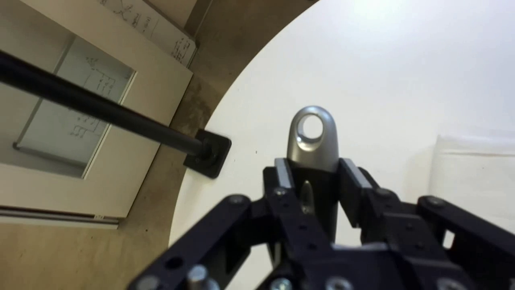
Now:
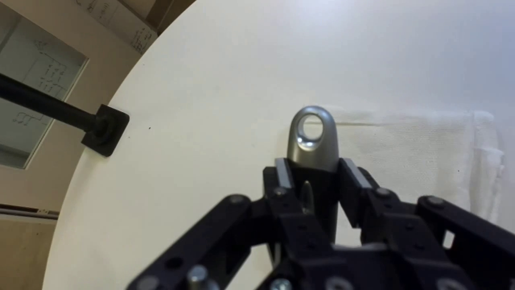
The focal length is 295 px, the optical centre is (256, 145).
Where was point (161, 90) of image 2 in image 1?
[262, 115]
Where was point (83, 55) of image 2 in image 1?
[131, 69]
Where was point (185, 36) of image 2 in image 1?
[280, 61]
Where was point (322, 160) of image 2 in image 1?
moved
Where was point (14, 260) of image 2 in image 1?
[71, 264]
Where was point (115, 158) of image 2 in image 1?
[222, 180]
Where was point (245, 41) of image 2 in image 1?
[349, 66]
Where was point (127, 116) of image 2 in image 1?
[228, 140]
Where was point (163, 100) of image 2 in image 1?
[265, 124]
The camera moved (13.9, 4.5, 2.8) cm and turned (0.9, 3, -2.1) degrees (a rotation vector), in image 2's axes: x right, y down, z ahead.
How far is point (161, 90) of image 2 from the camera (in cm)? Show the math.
Match in image 1: (262, 115)
Lens distortion: small
Without the rotation = (262, 115) rotated by (-0.9, -3, 2.1) degrees = (248, 120)
Disparity in x = 248 - 161 = 87 px
Pixels from centre = 248 - 256 = -8 px
Depth = (focal length * move right - pixels from centre * move ahead) / disparity = (295 * 13.9 - (-8) * 2.8) / 87 = (4100.5 - (-22.4)) / 87 = 4122.9 / 87 = 47.4 cm
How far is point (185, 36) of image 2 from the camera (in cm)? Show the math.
Match in image 1: (280, 61)
Lens distortion: small
Without the rotation = (280, 61) rotated by (-0.9, -3, 2.1) degrees = (267, 67)
Disparity in x = 267 - 185 = 82 px
Pixels from centre = 267 - 256 = 11 px
Depth = (focal length * move right - pixels from centre * move ahead) / disparity = (295 * 13.9 - 11 * 2.8) / 82 = (4100.5 - 30.8) / 82 = 4069.7 / 82 = 49.6 cm
